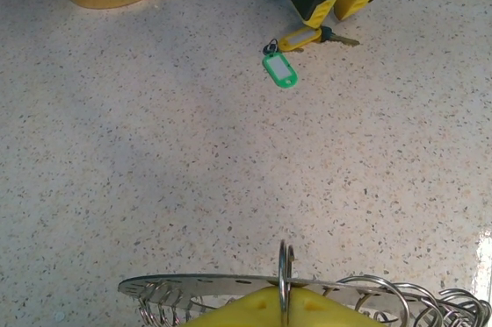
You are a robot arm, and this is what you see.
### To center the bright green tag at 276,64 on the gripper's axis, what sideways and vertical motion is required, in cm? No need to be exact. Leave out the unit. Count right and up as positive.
-1, 2

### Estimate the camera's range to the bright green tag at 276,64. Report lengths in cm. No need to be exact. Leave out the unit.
34

